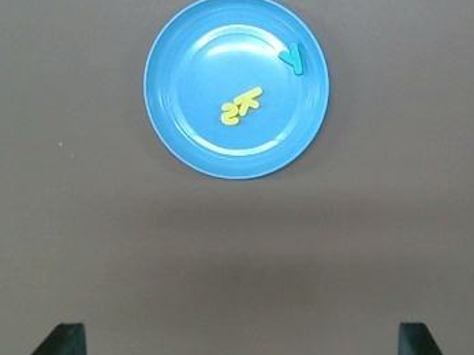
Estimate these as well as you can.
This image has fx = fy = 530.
1. Find the left/right offset of the blue plate @ (x=235, y=88) relative to the tips of the gripper. [centimeters]
left: 3.6
2. How much up-down offset separates the blue plate @ (x=235, y=88) from the TCP's approach line in the tool frame in centimeters?
up: 7.6
3. find the forward offset of the blue plate @ (x=235, y=88) from the fingertips along the approach axis
[centimeters] Digits only.
42.7
